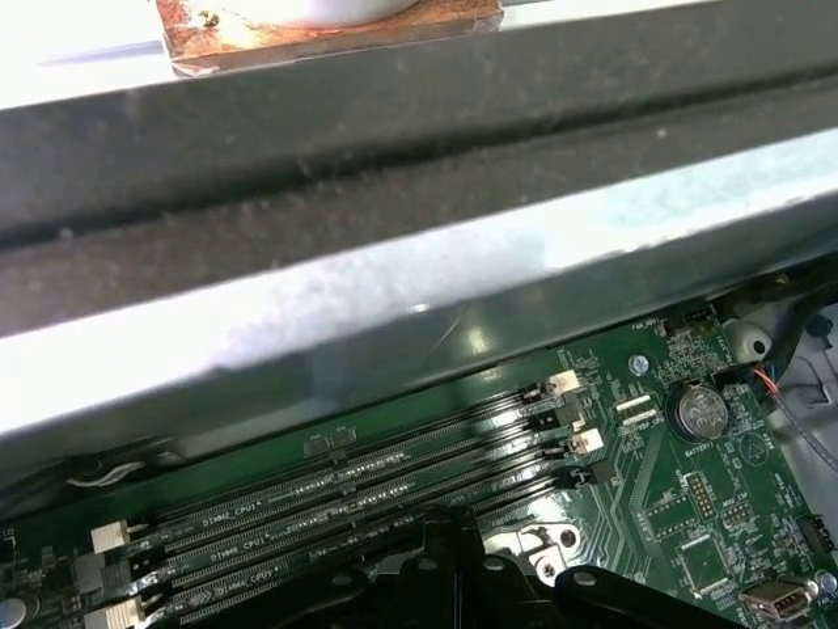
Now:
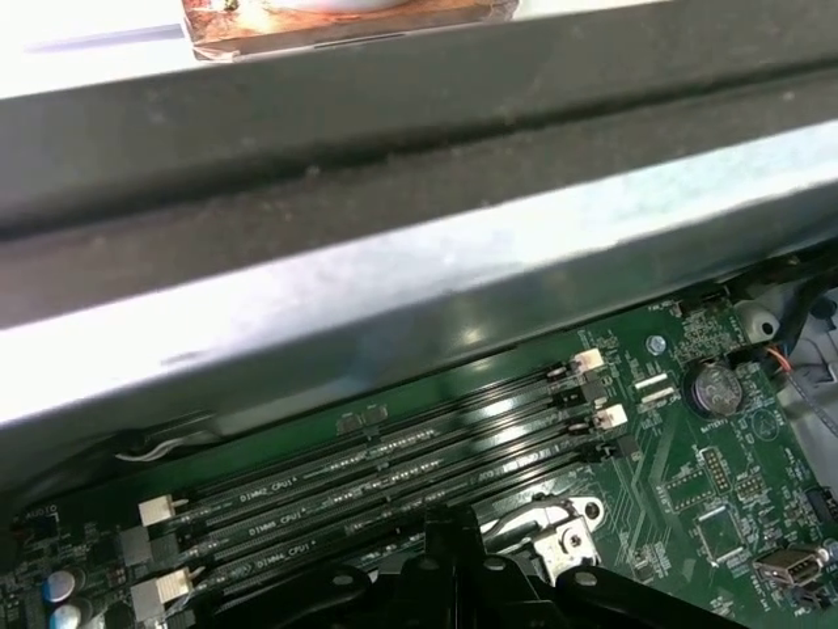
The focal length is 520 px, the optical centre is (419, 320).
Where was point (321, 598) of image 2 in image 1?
on the gripper
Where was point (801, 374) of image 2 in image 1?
[795, 395]
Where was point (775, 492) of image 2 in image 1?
[764, 519]
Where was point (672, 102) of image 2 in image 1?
[516, 145]
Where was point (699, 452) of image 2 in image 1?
[683, 477]
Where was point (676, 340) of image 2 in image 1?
[660, 360]
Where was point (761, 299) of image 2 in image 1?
[751, 317]
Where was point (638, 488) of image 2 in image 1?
[617, 514]
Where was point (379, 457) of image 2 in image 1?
[346, 481]
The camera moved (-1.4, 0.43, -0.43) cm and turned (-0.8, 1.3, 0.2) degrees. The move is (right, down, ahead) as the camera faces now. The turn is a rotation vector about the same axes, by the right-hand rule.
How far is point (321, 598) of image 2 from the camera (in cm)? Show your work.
In image 1: it moves with the camera, so can't triangulate
Estimated depth ≈ 9.7 cm
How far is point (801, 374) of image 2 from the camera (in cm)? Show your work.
In image 1: (795, 395)
Lens distortion: small
Without the rotation = (795, 395) rotated by (0.8, -1.3, -0.2) degrees = (777, 385)
Shift in x = 777 - 801 = -24 px
Pixels from centre = 777 - 419 = 358 px
Depth = (focal length * move right - pixels from centre * move ahead) / shift = (520 * (-1.4) - 358 * (-0.43)) / (-24) = (-728 - (-153.94)) / (-24) = -574.06 / (-24) = 23.9 cm
